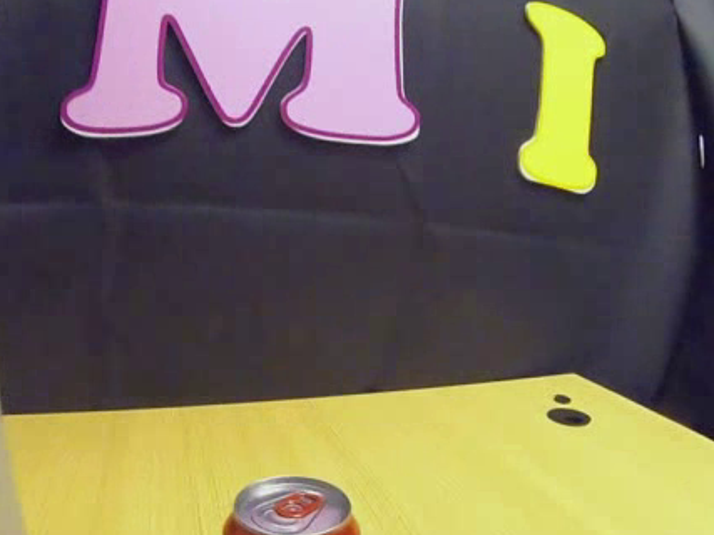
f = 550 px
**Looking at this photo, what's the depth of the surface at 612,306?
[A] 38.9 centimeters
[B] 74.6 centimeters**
B

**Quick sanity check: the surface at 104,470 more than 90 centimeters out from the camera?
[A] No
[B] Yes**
A

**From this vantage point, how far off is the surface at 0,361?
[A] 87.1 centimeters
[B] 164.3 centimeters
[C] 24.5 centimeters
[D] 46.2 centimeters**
D

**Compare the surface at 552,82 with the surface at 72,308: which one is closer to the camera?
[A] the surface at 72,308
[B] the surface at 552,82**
A

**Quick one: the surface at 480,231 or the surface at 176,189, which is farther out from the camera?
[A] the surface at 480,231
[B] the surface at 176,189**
A

